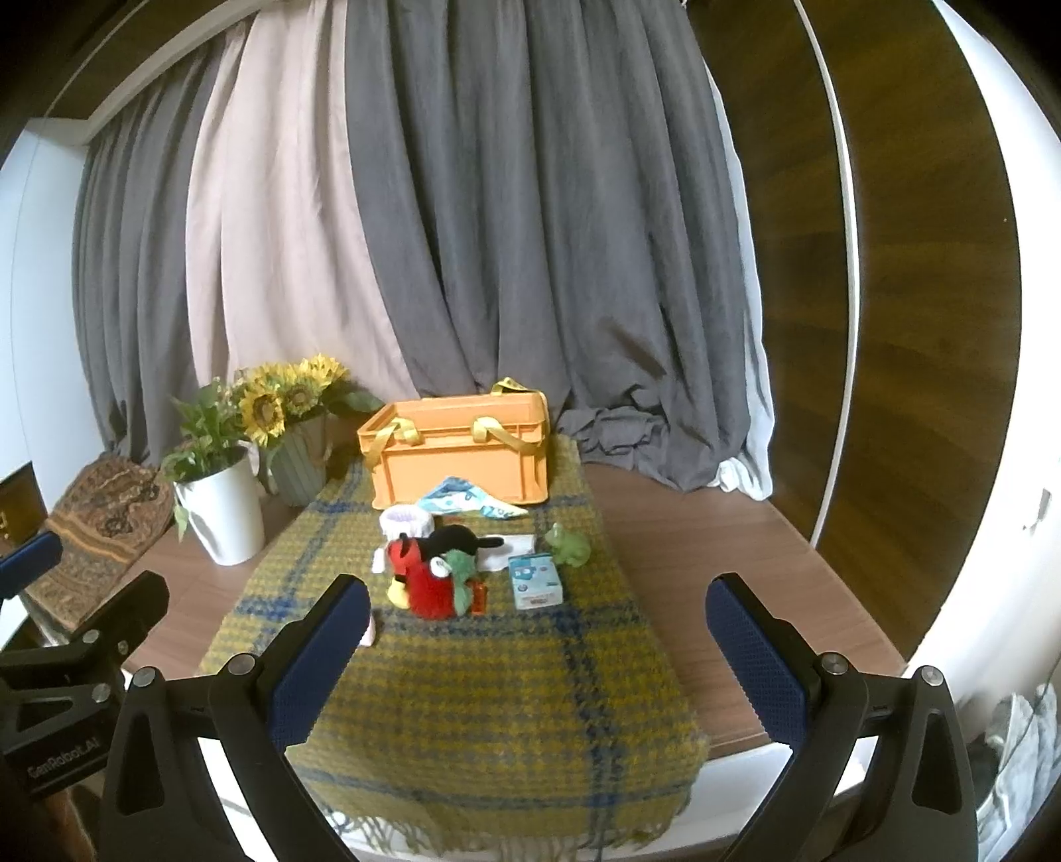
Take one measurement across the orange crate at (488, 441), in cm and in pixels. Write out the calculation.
Real span: about 28.1 cm
Opposite edges: (361, 448), (547, 442)
Apparent span = sqrt((547 - 361)^2 + (448 - 442)^2) = 186 px
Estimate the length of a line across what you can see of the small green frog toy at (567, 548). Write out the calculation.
Real span: about 6.0 cm
Opposite edges: (544, 537), (589, 558)
Apparent span = sqrt((589 - 544)^2 + (558 - 537)^2) = 50 px
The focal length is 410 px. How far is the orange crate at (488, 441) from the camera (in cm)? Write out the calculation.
Depth = focal length * real span / apparent span = 410 * 28.1 / 186 = 61.9 cm
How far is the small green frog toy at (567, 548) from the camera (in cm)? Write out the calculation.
Depth = focal length * real span / apparent span = 410 * 6.0 / 50 = 49.2 cm
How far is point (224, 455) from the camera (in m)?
0.490
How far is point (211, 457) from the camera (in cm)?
46.8
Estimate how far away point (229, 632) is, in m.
0.352
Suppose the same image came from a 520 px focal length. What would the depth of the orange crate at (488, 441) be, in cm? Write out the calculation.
Depth = focal length * real span / apparent span = 520 * 28.1 / 186 = 78.6 cm
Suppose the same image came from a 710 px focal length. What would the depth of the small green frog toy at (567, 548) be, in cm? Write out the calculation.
Depth = focal length * real span / apparent span = 710 * 6.0 / 50 = 85.2 cm
